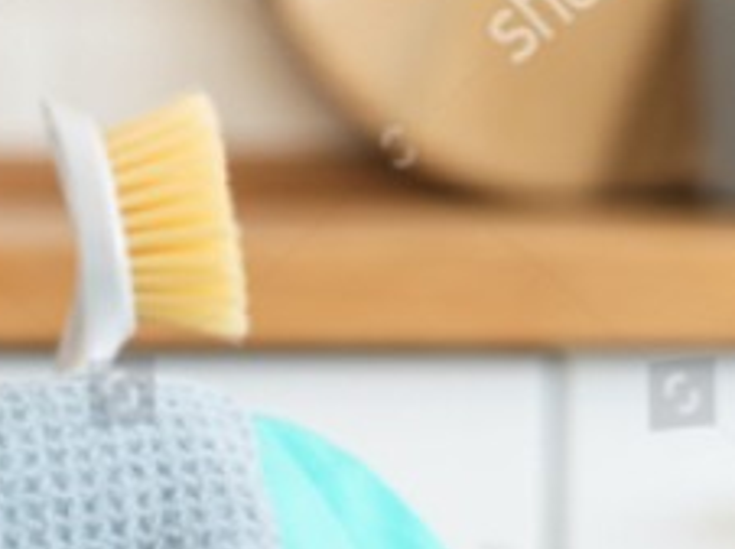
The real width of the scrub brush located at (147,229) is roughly 5cm.
